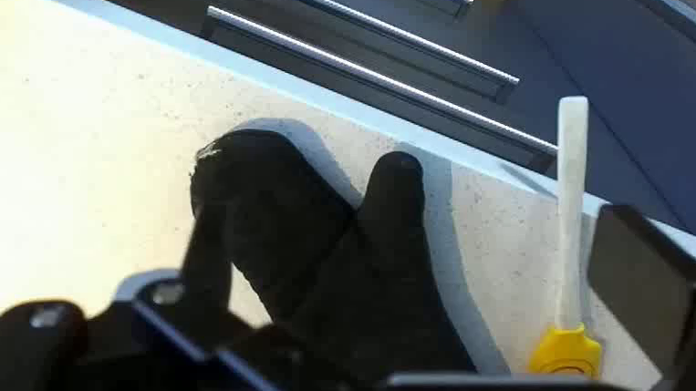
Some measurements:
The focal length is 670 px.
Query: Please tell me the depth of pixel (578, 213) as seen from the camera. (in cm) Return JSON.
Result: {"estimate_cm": 53.8}
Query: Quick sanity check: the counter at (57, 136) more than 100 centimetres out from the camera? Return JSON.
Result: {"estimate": false}
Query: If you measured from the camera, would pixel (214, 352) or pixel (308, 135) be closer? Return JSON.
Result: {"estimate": "pixel (214, 352)"}
